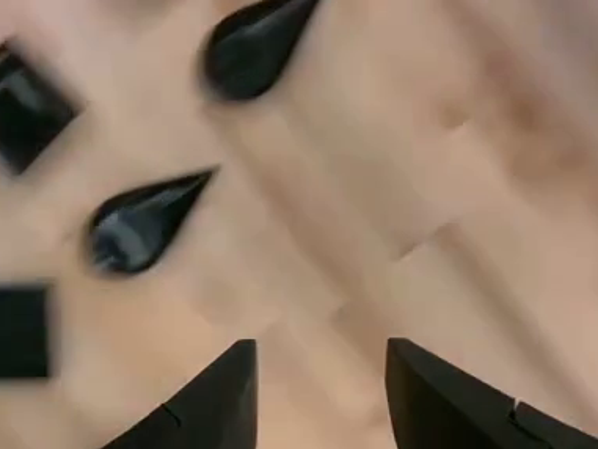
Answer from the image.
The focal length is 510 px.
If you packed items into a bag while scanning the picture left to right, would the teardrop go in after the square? yes
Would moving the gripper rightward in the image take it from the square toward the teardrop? yes
